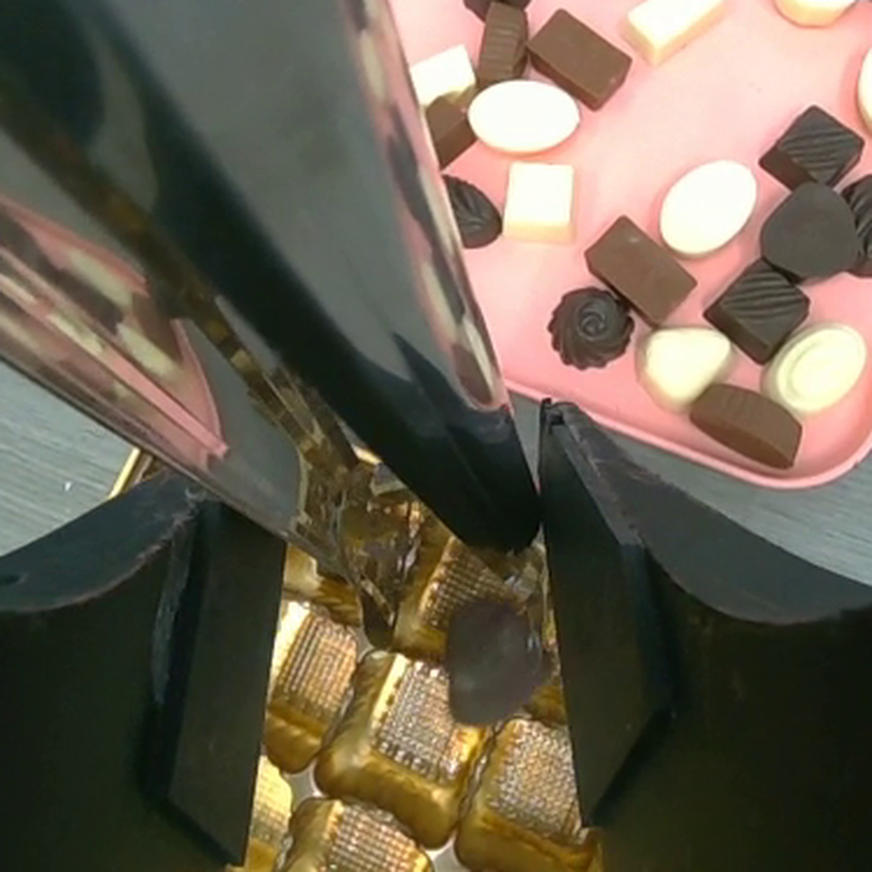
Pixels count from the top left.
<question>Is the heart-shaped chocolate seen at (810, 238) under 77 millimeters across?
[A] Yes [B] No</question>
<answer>A</answer>
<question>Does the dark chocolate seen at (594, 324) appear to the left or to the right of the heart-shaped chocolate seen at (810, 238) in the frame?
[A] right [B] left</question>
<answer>B</answer>
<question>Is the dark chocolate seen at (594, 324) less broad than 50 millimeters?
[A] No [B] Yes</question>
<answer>B</answer>
